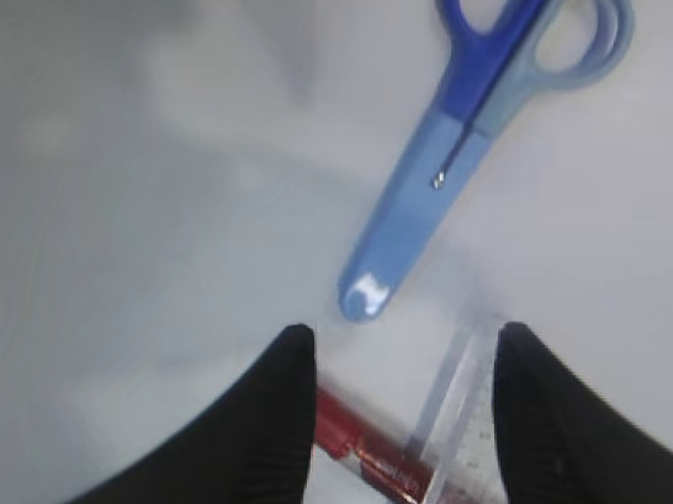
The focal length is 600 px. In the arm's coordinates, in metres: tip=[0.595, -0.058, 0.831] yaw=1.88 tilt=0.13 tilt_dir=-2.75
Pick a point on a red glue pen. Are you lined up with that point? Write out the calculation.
Red glue pen: pixel (371, 455)
Where the gripper would land: (405, 262)
Offset right in the picture ≈ -0.011 m
Offset up in the picture ≈ -0.060 m
Picture right, in the arm's axes = (cos(yaw), sin(yaw)) = (cos(1.88), sin(1.88)) = (-0.304, 0.953)
Picture up, in the arm's axes = (-sin(yaw), cos(yaw)) = (-0.953, -0.304)
Move = offset right × picture right + offset up × picture up = -0.011 × (-0.304, 0.953) + (-0.060) × (-0.953, -0.304) = (0.061, 0.008) m
New position = tip + move = (0.595, -0.058) + (0.061, 0.008) = (0.656, -0.050) m
Distance to move = √(0.061² + 0.008²) = 0.062 m
Lined up (within 0.02 m)? 0.062 ≥ 0.02, so no
